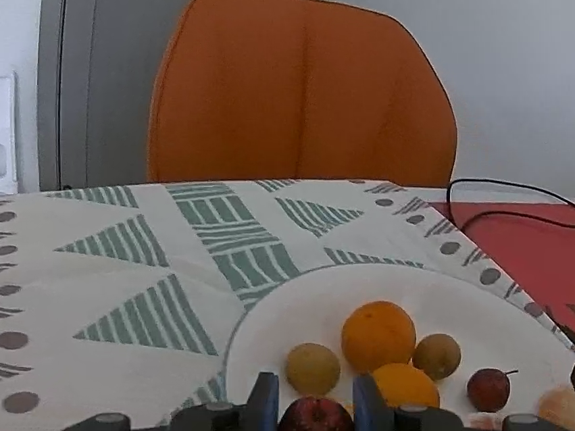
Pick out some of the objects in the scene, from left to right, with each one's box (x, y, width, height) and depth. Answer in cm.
1. orange fruit: [341, 301, 75, 73], 25.8 cm
2. orange fruit: [372, 363, 68, 44], 22.9 cm

